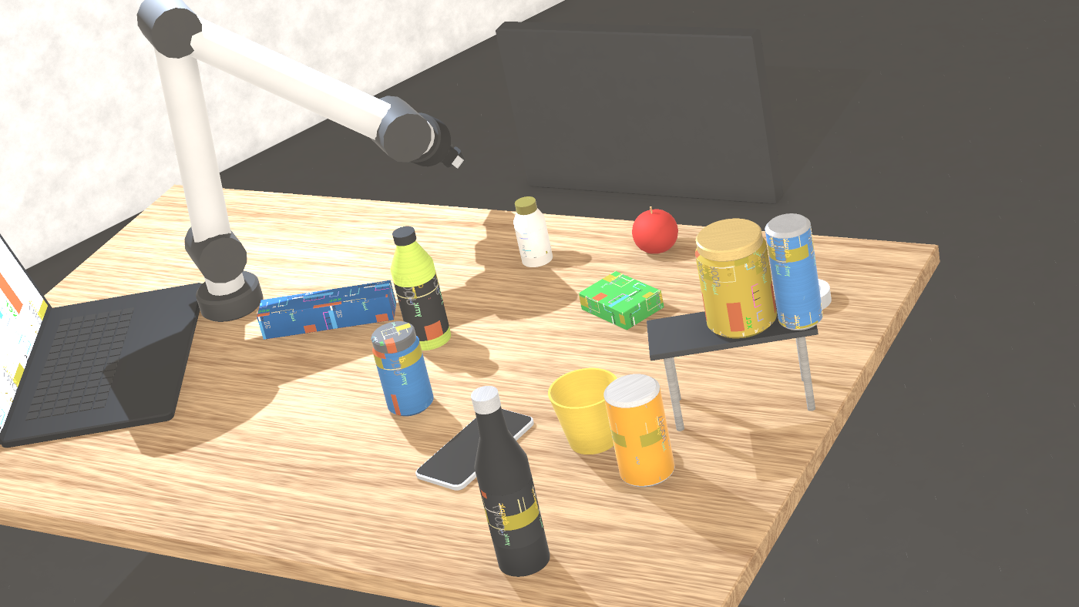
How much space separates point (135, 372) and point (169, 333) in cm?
10.0

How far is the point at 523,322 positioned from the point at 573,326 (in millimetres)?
75

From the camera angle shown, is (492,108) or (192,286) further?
(492,108)

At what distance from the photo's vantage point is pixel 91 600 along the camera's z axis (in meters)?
4.020

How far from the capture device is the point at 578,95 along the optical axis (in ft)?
16.224

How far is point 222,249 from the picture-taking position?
2899 millimetres

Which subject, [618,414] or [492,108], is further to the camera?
[492,108]

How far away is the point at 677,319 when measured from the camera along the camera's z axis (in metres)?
2.505

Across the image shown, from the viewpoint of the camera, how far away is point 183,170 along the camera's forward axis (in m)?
2.854

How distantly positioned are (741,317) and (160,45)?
2.901 feet

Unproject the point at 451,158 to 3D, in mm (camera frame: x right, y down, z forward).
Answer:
(-126, -208, 2949)

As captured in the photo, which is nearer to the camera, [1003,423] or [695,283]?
[695,283]

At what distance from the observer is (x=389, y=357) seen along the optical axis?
2597 mm

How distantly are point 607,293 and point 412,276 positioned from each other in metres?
0.264

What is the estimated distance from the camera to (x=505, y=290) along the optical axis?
2877mm

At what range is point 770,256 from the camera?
239.8 cm

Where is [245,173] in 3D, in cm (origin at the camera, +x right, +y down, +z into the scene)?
(-79.3, -35.0, 554.7)
